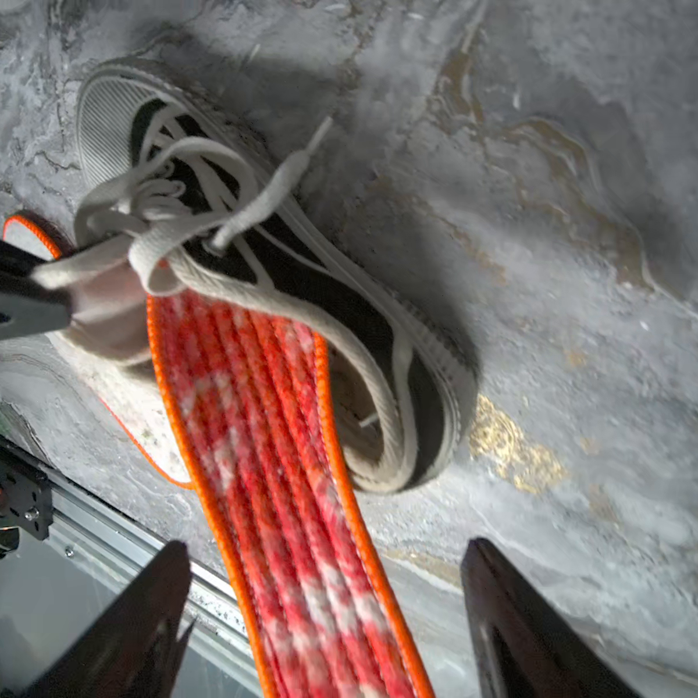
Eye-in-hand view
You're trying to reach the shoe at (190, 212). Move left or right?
Left.
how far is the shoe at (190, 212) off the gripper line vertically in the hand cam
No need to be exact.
64 millimetres up.
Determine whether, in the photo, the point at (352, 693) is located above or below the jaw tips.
Below.
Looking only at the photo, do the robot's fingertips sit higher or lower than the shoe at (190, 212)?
Lower.
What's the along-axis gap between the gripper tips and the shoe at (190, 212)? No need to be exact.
Roughly 82 millimetres.
